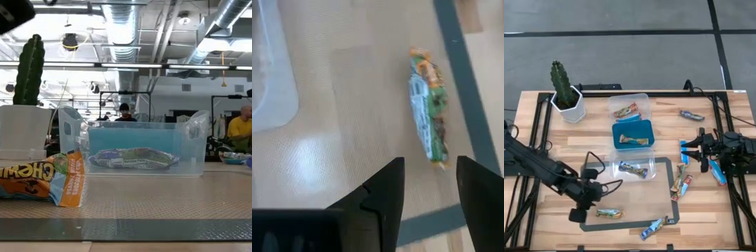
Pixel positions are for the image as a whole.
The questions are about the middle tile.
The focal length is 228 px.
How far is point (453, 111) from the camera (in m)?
0.270
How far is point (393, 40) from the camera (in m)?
0.264
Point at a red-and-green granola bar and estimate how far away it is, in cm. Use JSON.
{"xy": [430, 115], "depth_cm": 23.3}
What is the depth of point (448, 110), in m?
0.269
